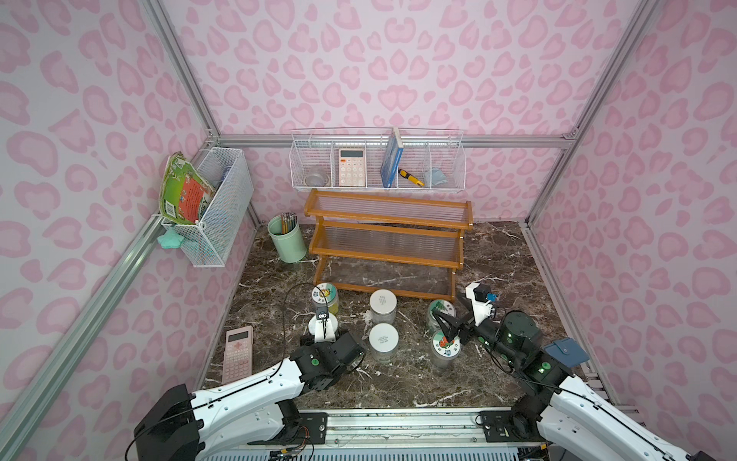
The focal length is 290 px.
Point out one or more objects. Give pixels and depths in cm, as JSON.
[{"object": "tomato lid seed jar", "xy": [445, 353], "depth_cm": 78.9}, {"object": "green leaf lid seed jar", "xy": [443, 305], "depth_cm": 88.2}, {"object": "tall white-lid seed jar", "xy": [383, 303], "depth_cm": 87.8}, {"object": "sunflower lid seed jar", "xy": [324, 294], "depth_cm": 91.2}, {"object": "wooden three-tier shelf", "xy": [411, 246], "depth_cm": 115.6}, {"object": "pink white calculator", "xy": [352, 161], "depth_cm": 95.6}]
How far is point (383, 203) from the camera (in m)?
0.889
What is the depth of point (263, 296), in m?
1.014
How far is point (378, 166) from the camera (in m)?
1.027
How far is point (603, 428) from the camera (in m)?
0.481
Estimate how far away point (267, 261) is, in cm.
110.9
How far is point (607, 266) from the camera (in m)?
0.876
